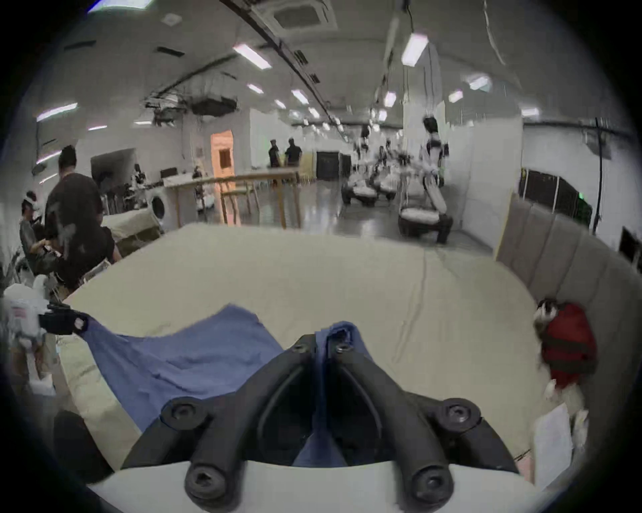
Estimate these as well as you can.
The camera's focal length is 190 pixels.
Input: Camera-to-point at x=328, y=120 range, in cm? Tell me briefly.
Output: 646 cm or so.
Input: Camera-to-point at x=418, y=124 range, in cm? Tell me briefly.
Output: 398 cm or so.
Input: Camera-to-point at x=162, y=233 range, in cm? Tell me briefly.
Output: 167 cm or so.
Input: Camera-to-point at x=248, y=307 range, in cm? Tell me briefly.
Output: 47 cm or so.
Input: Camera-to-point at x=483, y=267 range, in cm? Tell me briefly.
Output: 65 cm or so.
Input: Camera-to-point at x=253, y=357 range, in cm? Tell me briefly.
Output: 33 cm or so.
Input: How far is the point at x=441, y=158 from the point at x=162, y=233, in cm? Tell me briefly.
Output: 331 cm
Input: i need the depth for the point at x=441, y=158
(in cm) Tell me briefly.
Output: 169 cm from the camera.
